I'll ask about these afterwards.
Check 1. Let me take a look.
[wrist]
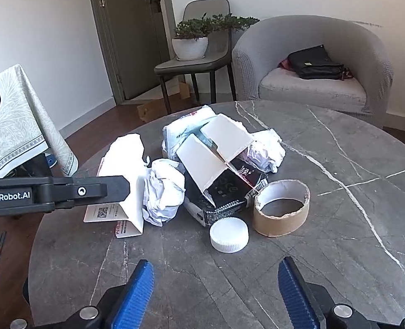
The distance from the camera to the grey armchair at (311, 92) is 96.8 cm.
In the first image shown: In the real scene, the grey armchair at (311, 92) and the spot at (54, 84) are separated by 193.8 cm, point to point.
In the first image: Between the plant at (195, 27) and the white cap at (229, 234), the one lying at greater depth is the plant.
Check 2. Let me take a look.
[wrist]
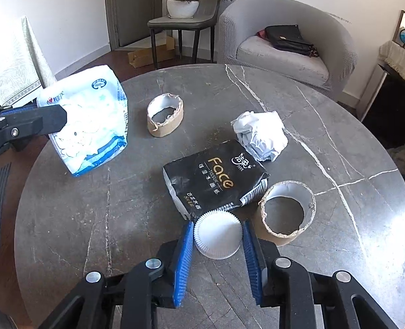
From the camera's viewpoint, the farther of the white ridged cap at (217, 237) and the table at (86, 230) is the table.
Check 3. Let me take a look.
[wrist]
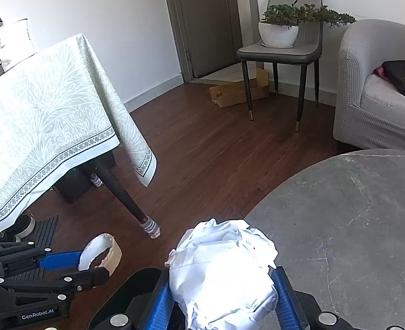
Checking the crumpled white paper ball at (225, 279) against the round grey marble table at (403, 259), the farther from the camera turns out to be the round grey marble table.
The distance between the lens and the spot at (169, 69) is 215.5 cm.
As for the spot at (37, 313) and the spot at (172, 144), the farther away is the spot at (172, 144).
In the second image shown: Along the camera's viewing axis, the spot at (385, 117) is 94.7 cm out.
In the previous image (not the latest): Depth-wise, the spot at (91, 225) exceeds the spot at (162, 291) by 7.8 cm.
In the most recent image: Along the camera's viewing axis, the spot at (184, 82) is 233.2 cm out.
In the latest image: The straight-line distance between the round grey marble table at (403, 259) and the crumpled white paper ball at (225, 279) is 16.9 cm.
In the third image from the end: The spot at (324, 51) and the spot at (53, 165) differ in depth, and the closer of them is the spot at (324, 51).
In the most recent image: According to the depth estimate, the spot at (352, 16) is 100.9 cm from the camera.
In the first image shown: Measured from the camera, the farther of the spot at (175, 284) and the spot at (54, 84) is the spot at (54, 84).
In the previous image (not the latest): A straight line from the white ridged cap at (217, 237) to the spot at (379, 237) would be 16.7 cm long.
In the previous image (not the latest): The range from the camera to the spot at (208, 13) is 117.8 cm.
